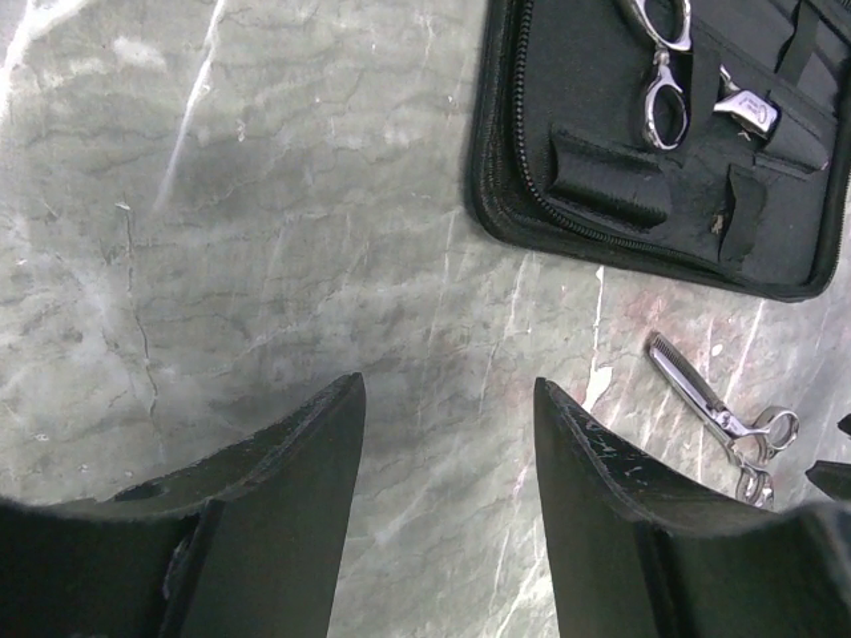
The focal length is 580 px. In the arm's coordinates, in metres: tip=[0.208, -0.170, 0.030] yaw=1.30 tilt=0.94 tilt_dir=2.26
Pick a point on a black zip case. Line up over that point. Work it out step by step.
Black zip case: pixel (714, 213)
Going straight down, the gripper lands at: (406, 373)
Offset right in the image: about 0.132 m
Offset up in the image: about 0.048 m
Image right, in the arm's axes = (cos(yaw), sin(yaw)) = (cos(1.30), sin(1.30)) = (0.267, 0.964)
Image up, in the arm's axes = (-sin(yaw), cos(yaw)) = (-0.964, 0.267)
Move = offset right * image right + offset up * image up = 0.132 * (0.267, 0.964) + 0.048 * (-0.964, 0.267) = (-0.011, 0.140) m
Target = tip + move = (0.208, -0.170) + (-0.011, 0.140) = (0.197, -0.030) m
Distance to move = sqrt((-0.011)^2 + 0.140^2) = 0.140 m
Lined up before the move (within 0.02 m)? 0.140 >= 0.02, so no
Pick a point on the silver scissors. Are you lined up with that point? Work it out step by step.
Silver scissors: pixel (753, 444)
Going straight down, the gripper lands at: (406, 373)
Offset right in the image: about 0.210 m
Offset up in the image: about -0.069 m
Image right, in the arm's axes = (cos(yaw), sin(yaw)) = (cos(1.30), sin(1.30)) = (0.267, 0.964)
Image up, in the arm's axes = (-sin(yaw), cos(yaw)) = (-0.964, 0.267)
Move = offset right * image right + offset up * image up = 0.210 * (0.267, 0.964) + (-0.069) * (-0.964, 0.267) = (0.123, 0.184) m
Target = tip + move = (0.208, -0.170) + (0.123, 0.184) = (0.331, 0.014) m
Distance to move = sqrt(0.123^2 + 0.184^2) = 0.221 m
Lined up (within 0.02 m)? 0.221 >= 0.02, so no
